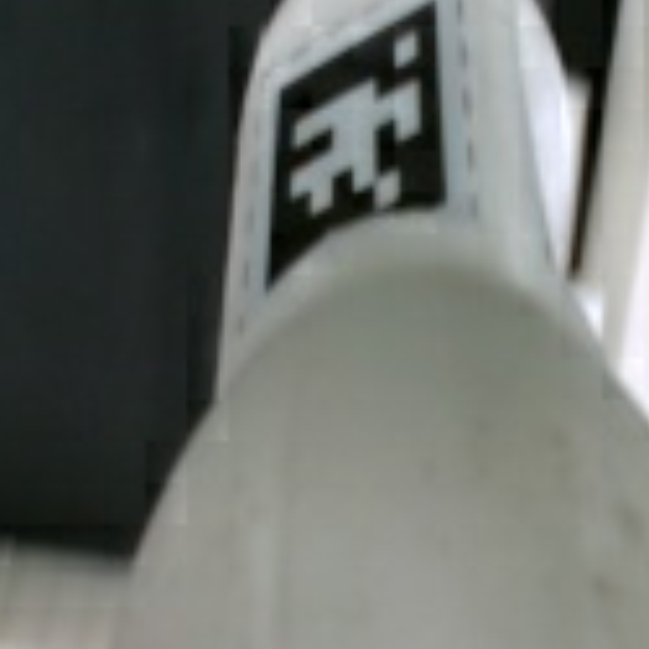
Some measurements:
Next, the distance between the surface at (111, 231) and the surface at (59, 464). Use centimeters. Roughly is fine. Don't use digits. four centimetres
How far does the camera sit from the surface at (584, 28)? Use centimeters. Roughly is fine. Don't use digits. twenty-two centimetres
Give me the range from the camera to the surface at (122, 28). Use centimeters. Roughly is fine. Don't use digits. twenty-one centimetres
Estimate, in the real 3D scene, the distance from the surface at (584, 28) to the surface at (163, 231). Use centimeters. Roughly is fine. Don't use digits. eleven centimetres
